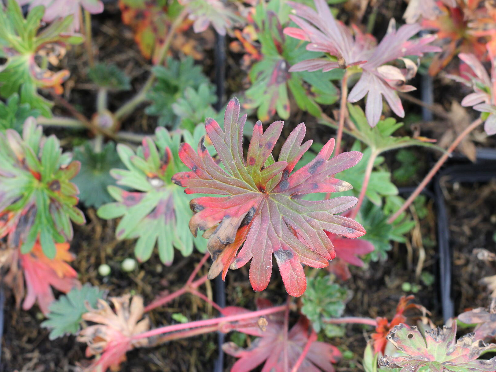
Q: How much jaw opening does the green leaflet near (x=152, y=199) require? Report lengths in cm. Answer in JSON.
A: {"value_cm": 5}
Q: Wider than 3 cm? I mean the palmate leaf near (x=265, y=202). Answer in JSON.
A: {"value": true}
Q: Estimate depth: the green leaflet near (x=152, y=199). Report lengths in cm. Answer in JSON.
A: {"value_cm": 21}
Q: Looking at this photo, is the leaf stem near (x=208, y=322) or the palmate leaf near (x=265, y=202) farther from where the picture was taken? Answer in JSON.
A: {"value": "leaf stem"}
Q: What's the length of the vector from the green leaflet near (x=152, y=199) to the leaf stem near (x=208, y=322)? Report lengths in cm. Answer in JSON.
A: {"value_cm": 5}
